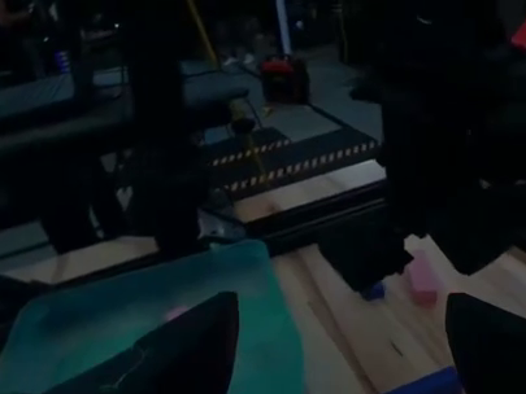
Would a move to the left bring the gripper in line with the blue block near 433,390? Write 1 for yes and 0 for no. 0
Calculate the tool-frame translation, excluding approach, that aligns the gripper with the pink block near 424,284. Right by 115 mm and down by 150 mm.
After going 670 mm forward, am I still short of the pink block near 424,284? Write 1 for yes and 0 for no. 0
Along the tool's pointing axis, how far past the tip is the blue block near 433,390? Roughly 171 mm.
